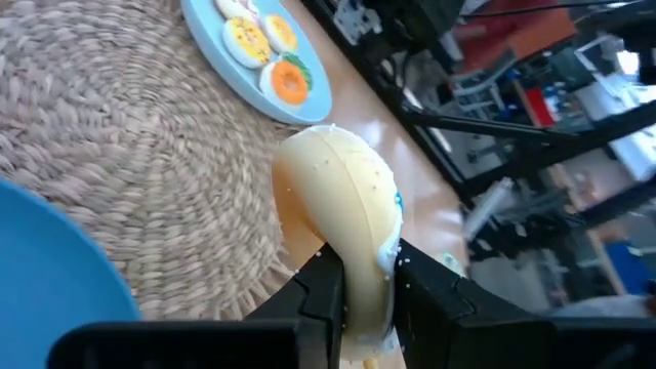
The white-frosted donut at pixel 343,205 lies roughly 2.8 cm from the fingertips.
